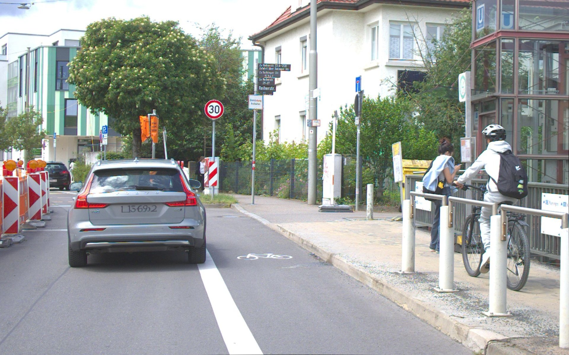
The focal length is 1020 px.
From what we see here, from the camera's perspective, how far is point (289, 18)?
46.3m

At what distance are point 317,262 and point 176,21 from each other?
29473 mm

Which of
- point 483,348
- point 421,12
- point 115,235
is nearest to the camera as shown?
point 483,348

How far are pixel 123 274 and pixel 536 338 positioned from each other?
6.47 m

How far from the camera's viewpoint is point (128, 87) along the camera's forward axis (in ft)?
131

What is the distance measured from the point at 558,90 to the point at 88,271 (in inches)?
420

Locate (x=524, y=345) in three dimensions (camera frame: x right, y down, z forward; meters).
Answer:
(1.73, 1.23, 7.27)

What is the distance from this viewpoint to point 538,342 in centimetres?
735

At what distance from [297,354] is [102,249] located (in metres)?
5.68

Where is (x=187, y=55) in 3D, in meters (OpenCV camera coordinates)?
(-3.83, -4.74, 40.90)

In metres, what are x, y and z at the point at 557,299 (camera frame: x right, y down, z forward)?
(2.57, 1.17, 9.52)

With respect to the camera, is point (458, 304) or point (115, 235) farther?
point (115, 235)

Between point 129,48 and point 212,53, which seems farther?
point 212,53

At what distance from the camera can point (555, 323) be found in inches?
320

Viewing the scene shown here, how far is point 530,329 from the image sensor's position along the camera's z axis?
7.92 m

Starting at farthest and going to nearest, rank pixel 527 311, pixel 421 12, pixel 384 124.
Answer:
pixel 421 12 → pixel 384 124 → pixel 527 311

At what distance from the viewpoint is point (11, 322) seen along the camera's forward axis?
364 inches

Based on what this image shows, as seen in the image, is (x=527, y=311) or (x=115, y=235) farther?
(x=115, y=235)

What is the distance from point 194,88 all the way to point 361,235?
2513cm

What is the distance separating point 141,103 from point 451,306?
32528 mm

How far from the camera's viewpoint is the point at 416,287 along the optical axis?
1027 centimetres

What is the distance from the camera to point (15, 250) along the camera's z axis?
1603 centimetres

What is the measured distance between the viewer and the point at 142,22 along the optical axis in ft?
135
